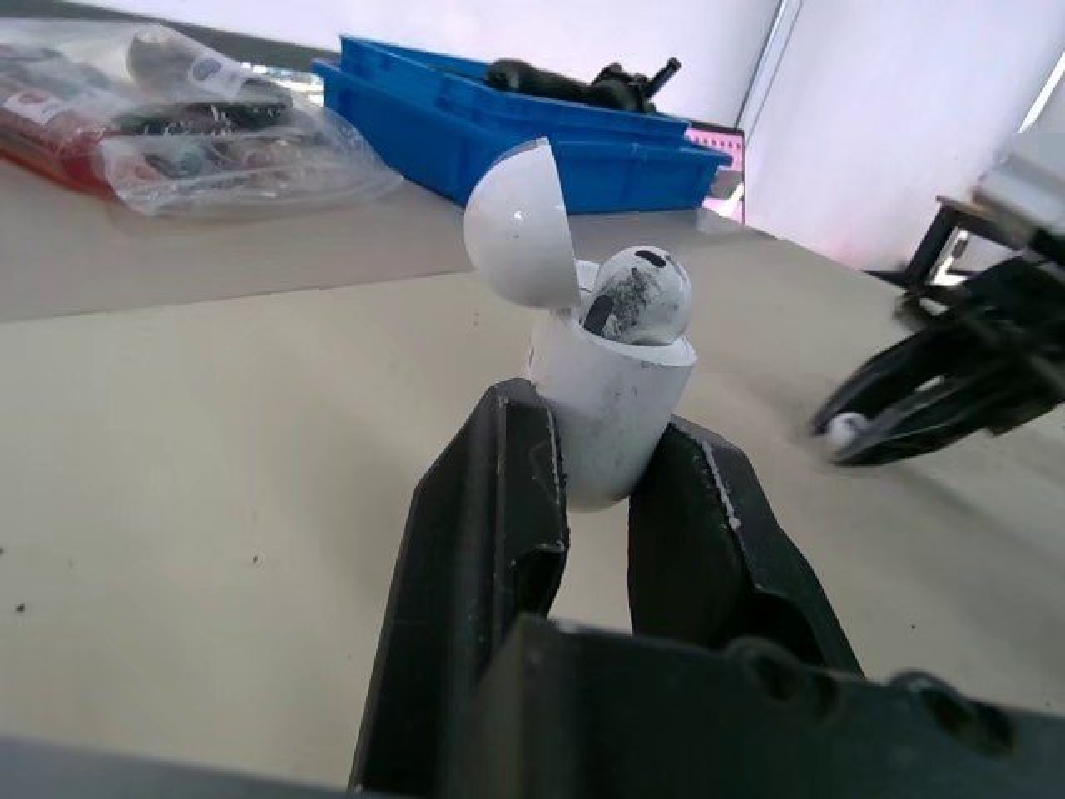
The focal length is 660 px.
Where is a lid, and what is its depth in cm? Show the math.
Position in the image: (516, 225)
Endpoints: (501, 157), (531, 307)
Apparent size = sqrt((531 - 501)^2 + (307 - 157)^2) = 153 px
True size: about 1.8 cm
Distance from the camera = focal length * true size / apparent size = 660 * 1.8 / 153 = 7.8 cm
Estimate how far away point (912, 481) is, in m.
0.279
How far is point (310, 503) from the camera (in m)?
0.182
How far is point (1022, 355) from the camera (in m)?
0.234
